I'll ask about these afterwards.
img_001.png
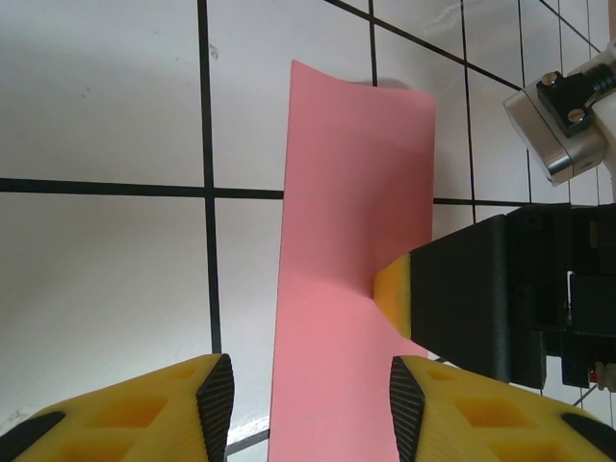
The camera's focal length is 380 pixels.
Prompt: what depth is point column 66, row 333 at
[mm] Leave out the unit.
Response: 115

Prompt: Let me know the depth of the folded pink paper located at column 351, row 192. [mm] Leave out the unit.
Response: 194

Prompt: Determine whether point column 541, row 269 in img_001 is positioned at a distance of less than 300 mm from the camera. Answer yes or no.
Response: Yes.

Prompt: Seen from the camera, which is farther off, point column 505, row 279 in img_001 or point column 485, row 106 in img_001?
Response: point column 485, row 106 in img_001

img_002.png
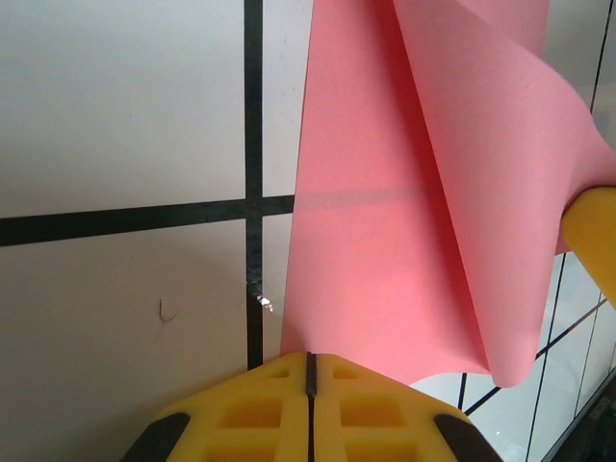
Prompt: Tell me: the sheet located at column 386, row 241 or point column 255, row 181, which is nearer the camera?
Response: point column 255, row 181

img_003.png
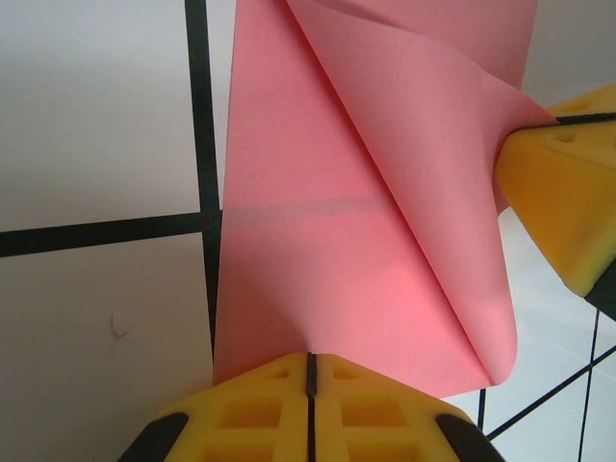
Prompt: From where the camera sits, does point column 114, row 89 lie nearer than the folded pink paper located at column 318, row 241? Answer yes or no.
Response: Yes.

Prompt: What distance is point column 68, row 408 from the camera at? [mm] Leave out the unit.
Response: 67

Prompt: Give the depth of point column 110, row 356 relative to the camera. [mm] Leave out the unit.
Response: 70

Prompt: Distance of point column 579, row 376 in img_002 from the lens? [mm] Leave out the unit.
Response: 290

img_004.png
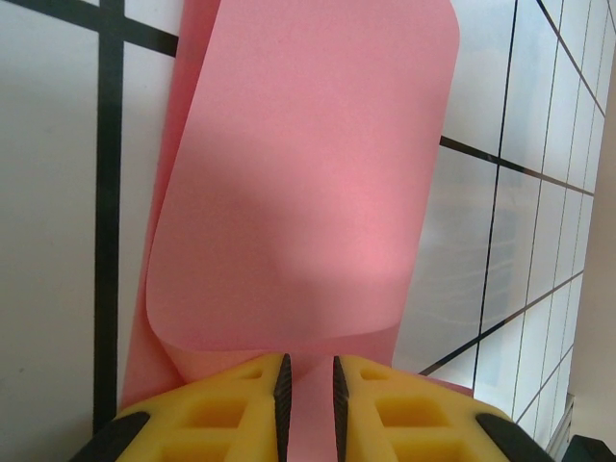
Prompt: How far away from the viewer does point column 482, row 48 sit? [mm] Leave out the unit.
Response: 174

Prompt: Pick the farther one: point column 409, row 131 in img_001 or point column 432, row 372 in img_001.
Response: point column 409, row 131 in img_001

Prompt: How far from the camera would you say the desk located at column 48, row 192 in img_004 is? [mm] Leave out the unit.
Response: 58

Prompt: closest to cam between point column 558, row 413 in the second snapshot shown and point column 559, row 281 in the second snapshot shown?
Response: point column 559, row 281 in the second snapshot shown

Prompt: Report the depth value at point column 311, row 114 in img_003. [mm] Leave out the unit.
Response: 84

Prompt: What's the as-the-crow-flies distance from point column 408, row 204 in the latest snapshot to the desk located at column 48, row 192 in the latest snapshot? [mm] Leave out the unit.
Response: 112

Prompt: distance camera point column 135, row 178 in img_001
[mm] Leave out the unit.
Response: 130

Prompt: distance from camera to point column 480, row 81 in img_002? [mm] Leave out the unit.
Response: 79

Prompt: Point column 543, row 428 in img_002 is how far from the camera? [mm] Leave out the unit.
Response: 252

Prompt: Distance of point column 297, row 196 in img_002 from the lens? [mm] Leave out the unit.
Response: 84

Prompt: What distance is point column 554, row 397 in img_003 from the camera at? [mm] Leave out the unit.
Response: 182

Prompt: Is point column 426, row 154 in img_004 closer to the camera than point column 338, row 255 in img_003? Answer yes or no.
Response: No.

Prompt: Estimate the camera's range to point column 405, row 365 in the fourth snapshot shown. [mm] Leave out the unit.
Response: 153

